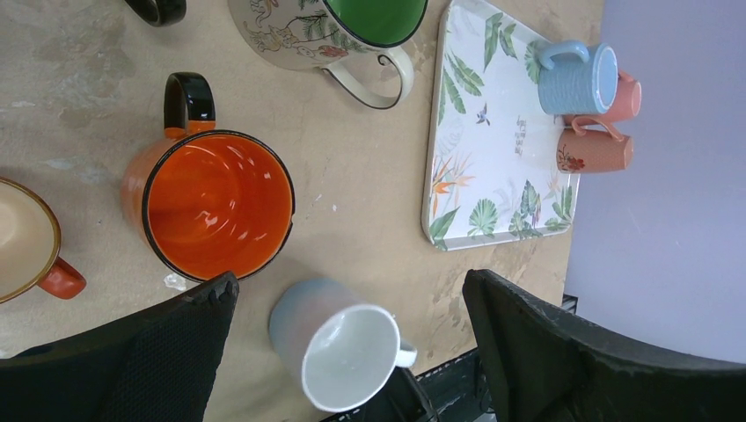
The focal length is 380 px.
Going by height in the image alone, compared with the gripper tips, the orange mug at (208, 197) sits higher.
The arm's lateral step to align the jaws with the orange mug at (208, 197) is 4.7 inches to the left.
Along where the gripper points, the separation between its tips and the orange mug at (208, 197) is 4.7 inches.
